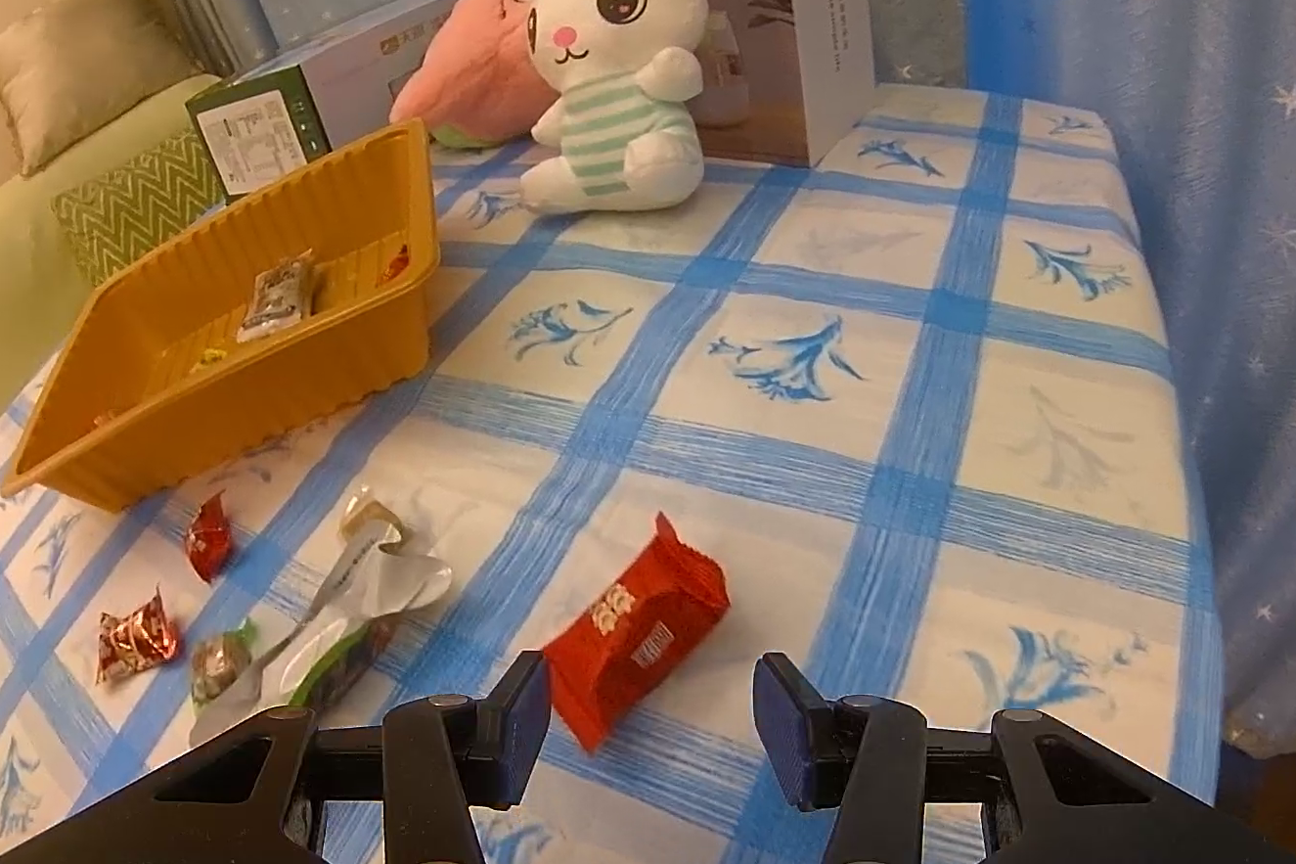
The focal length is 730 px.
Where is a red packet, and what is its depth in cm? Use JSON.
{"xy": [640, 635], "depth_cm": 19.9}
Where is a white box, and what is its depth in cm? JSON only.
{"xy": [801, 14], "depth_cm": 34.5}
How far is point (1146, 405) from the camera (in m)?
0.24
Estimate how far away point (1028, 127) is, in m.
0.42
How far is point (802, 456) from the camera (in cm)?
26.2
